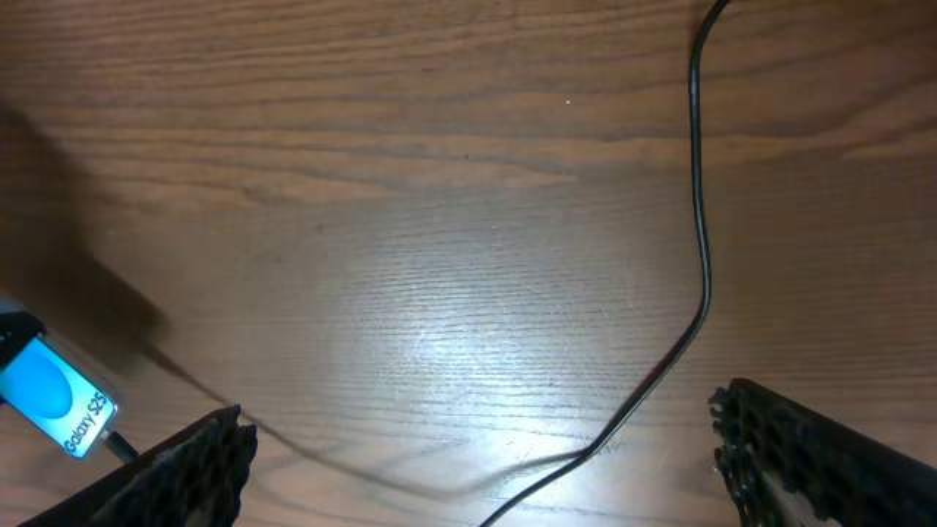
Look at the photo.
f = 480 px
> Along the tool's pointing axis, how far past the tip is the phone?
0.169 m
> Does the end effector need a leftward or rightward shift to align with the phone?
Left
